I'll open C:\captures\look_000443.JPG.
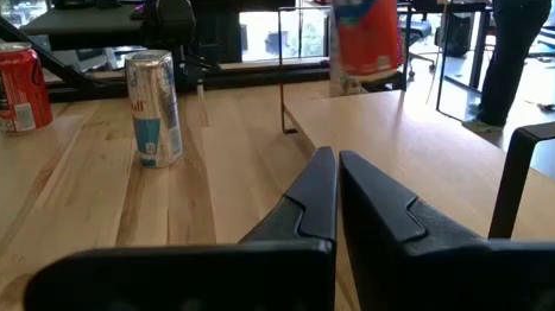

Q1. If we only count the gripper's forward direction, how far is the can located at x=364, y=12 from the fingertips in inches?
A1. About 11.1 in

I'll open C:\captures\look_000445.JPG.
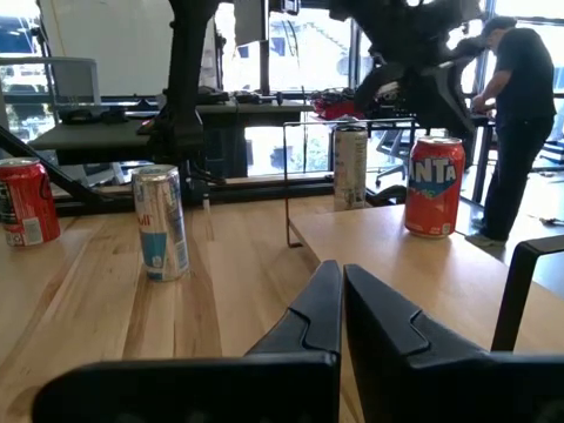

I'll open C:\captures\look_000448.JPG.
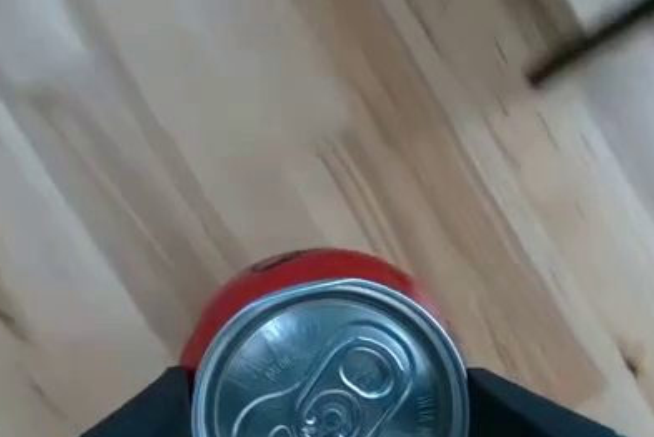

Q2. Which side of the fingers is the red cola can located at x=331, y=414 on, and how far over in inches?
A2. Left 0.1 in

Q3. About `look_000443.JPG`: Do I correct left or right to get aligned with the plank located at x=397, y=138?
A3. Right

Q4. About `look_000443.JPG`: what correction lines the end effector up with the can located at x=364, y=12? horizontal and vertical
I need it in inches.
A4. Right 1.6 in, then up 0.2 in

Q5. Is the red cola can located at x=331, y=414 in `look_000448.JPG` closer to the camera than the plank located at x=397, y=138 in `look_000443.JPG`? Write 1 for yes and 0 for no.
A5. 1

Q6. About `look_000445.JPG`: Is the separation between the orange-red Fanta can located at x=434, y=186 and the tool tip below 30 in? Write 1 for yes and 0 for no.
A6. 1

